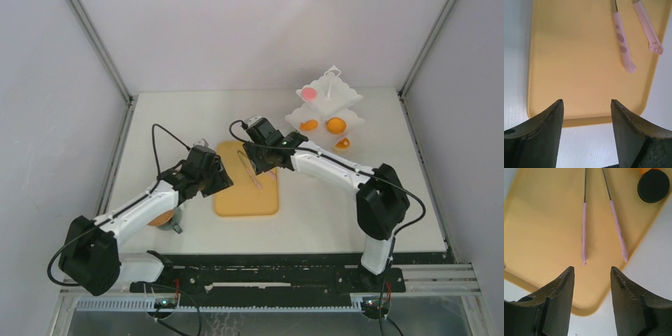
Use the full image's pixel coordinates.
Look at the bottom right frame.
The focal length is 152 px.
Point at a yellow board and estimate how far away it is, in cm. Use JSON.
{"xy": [542, 227], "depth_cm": 25.4}
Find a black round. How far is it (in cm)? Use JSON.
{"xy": [653, 185], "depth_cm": 22.4}
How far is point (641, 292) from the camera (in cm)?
8.6
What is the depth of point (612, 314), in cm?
28.9
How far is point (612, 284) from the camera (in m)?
0.129
